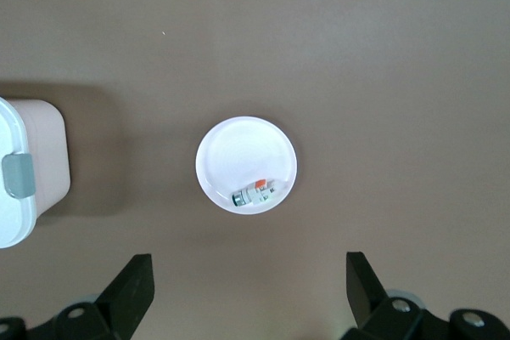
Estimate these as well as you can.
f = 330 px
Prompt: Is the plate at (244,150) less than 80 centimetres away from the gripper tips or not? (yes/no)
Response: yes

